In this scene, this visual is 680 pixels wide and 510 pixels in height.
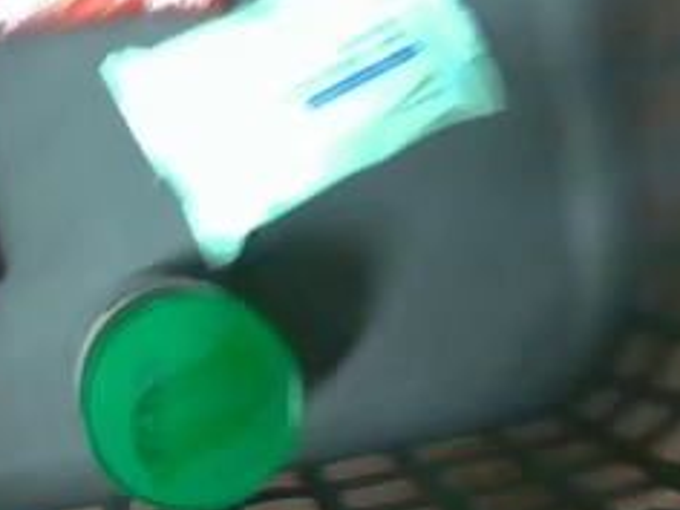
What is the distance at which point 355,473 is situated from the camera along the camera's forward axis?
34.8 centimetres

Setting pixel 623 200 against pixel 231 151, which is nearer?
pixel 231 151

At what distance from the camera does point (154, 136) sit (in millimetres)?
336

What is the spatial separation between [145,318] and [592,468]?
166 millimetres

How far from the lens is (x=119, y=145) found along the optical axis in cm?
34.2

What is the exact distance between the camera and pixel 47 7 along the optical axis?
317mm

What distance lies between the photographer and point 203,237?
1.113 feet

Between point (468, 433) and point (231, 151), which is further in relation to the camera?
point (468, 433)

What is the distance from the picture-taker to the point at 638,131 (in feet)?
1.244

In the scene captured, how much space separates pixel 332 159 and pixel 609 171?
0.115 m

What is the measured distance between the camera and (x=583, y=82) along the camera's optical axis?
1.279 ft

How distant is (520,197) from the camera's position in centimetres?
38.9

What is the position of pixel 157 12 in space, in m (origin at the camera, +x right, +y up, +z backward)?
(-0.067, 0.089, -0.336)

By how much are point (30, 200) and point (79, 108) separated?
0.039 meters

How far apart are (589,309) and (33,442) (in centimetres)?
22.4

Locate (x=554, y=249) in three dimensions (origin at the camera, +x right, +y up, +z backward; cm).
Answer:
(8.2, 0.3, -39.4)

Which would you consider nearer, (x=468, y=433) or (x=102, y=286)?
(x=102, y=286)

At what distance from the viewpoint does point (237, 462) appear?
10.96 inches

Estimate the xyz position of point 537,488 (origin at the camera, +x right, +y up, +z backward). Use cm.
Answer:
(6.3, -7.7, -32.9)

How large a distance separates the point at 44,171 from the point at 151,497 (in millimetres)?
132

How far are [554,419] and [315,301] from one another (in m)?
0.101
